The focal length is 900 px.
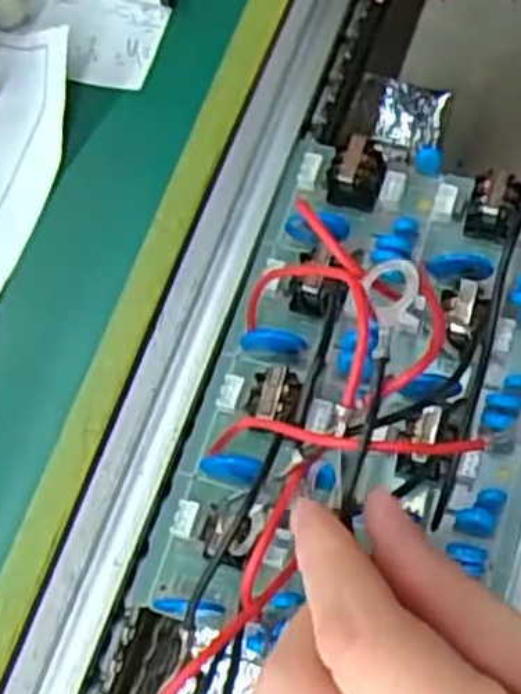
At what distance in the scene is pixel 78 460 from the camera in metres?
0.26

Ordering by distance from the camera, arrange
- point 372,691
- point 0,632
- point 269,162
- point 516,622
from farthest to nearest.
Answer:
point 269,162
point 0,632
point 516,622
point 372,691

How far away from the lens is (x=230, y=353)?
0.932ft

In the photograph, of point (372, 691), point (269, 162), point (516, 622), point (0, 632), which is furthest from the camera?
point (269, 162)

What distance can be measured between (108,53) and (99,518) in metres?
0.16

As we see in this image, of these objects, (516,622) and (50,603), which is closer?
(516,622)

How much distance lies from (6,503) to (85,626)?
4.1cm

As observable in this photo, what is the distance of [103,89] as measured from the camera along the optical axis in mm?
313

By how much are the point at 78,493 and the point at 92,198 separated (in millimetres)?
101

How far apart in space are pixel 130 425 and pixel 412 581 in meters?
0.12

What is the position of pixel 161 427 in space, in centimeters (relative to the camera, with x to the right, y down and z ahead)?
(-2.9, 2.4, 27.0)

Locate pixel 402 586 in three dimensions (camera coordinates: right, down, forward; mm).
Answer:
(29, 48, 178)

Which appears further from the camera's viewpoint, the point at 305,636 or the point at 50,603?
the point at 50,603

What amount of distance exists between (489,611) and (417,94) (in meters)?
0.29

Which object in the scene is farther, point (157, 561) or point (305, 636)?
point (157, 561)

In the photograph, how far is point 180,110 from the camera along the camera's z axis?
0.31 metres

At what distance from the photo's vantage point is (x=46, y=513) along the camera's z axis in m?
0.26

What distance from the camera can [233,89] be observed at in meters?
0.30

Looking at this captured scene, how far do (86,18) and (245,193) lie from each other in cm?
8.9

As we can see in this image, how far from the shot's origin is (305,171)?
29.7 centimetres

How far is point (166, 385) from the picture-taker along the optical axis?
0.27 meters

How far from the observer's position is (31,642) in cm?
24.9

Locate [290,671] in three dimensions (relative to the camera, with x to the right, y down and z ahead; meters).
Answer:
(0.006, 0.058, 0.161)
